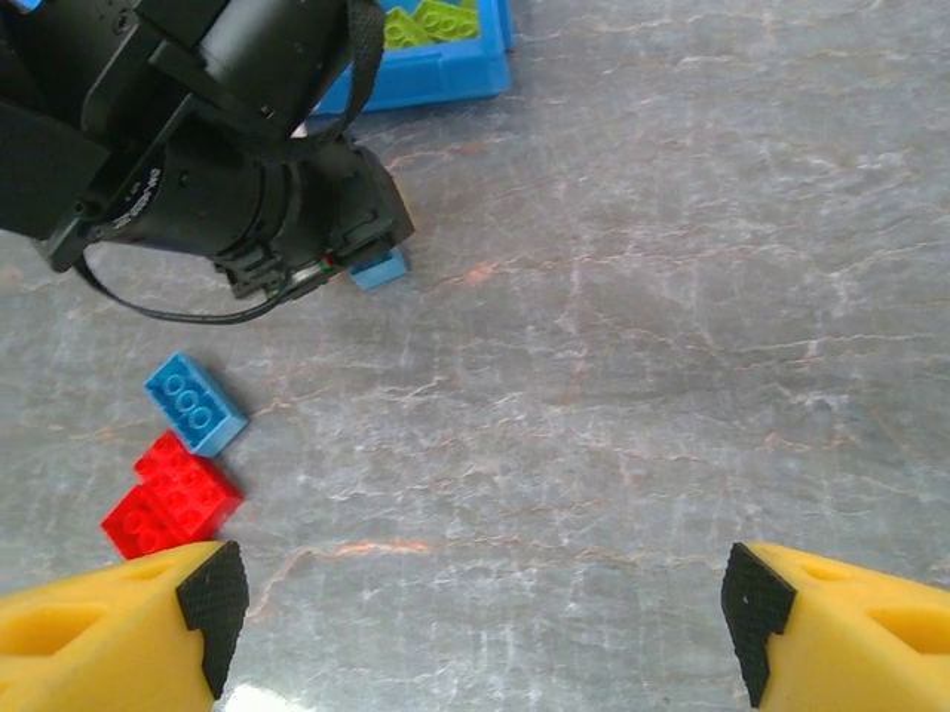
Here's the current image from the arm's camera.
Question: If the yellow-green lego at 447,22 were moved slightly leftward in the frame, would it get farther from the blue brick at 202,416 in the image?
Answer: no

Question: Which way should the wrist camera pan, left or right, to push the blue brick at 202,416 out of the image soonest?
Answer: right

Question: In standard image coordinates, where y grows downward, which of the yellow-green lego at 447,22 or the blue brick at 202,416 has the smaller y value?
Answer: the yellow-green lego

